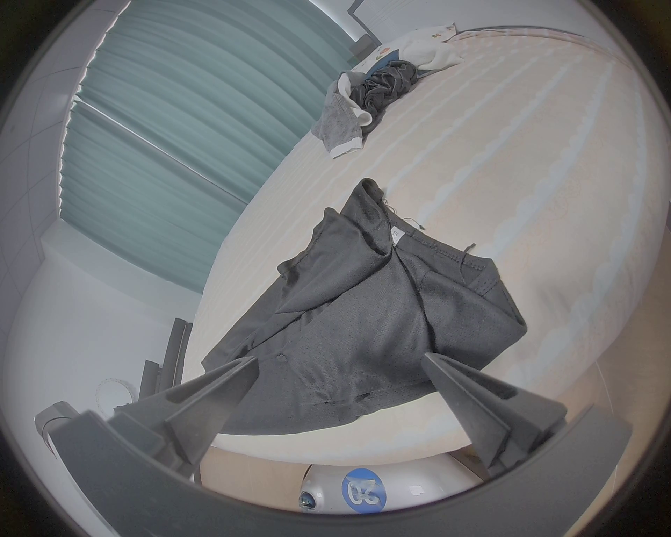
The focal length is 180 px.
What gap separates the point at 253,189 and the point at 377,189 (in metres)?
1.704

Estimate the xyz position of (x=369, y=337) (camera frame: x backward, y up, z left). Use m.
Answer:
(-0.138, -0.054, -0.027)

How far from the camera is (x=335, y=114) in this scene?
1.075 feet

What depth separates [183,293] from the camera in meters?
2.051

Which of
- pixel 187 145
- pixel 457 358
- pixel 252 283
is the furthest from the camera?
pixel 187 145

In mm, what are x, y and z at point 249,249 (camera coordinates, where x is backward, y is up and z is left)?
(-577, 66, 291)

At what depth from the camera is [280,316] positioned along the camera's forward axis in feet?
0.792

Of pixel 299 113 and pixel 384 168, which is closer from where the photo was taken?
pixel 384 168

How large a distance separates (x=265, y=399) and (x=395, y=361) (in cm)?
18.5

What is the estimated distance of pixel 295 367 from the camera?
0.560 ft

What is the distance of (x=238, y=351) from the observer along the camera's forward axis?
28.7 cm

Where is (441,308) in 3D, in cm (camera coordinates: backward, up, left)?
(-11.3, -2.7, -7.3)

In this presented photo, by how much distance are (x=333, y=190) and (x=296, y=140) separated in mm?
1424

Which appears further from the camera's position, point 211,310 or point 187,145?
point 187,145

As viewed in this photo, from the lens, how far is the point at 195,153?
3.780 ft

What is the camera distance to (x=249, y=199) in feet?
5.266

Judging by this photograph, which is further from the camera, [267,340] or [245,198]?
[245,198]

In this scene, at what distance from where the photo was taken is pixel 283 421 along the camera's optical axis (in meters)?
0.161

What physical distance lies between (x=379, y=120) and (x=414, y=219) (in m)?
0.331

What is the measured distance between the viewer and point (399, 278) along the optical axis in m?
0.143

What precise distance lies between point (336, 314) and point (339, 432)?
0.110 metres

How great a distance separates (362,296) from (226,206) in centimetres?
191.8

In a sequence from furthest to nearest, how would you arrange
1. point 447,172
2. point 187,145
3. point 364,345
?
point 187,145
point 447,172
point 364,345
